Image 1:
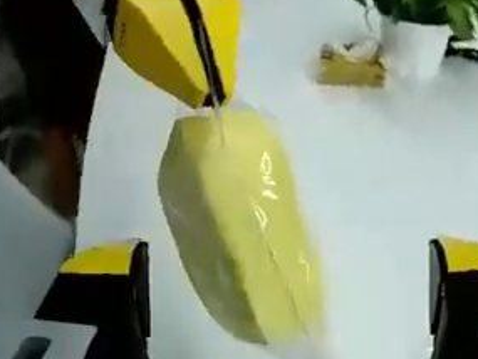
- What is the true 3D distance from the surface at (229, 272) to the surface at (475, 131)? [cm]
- 56.0 centimetres.
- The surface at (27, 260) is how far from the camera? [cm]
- 35.2 centimetres.
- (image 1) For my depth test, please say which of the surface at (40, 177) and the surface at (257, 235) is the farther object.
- The surface at (40, 177).
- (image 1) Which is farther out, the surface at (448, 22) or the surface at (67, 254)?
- The surface at (448, 22).
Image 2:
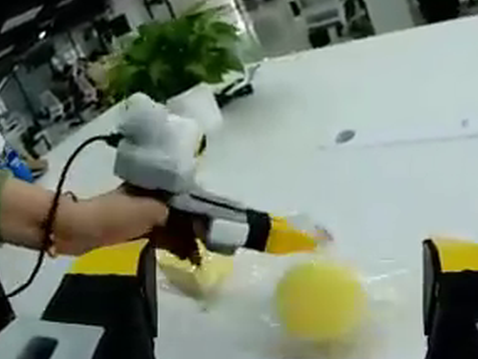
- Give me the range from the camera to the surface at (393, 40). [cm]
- 90.2 centimetres.
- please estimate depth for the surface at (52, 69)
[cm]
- 556.2 centimetres.
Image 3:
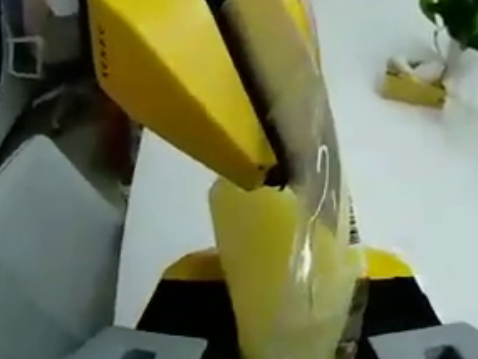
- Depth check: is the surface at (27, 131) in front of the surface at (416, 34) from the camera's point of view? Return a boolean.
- False
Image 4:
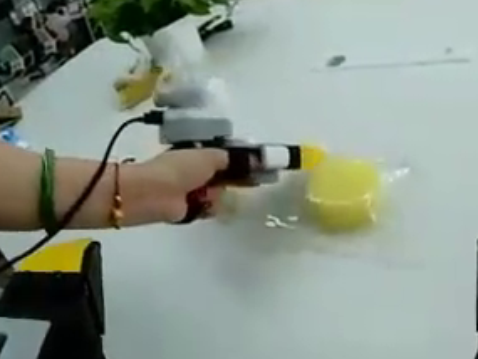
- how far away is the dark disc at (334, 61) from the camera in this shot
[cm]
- 61.8 centimetres.
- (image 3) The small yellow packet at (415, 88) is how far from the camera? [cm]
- 60.3 centimetres.
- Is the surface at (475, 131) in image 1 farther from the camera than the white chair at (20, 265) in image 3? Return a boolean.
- True
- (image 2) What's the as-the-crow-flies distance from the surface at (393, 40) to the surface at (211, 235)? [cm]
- 89.1 centimetres.
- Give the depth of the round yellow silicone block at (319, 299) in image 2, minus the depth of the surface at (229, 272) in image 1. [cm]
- 19.6 centimetres.
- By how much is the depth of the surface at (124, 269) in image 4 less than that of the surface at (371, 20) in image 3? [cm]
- 51.8 centimetres.
